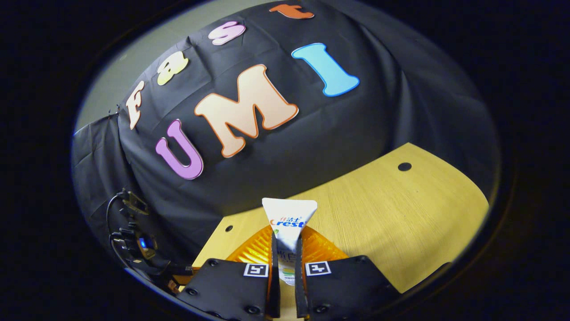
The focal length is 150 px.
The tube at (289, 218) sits 11.2 centimeters from the camera.
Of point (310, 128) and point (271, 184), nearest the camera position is point (310, 128).
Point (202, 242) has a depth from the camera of 63.7 centimeters.
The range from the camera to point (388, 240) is 21.6 centimeters.
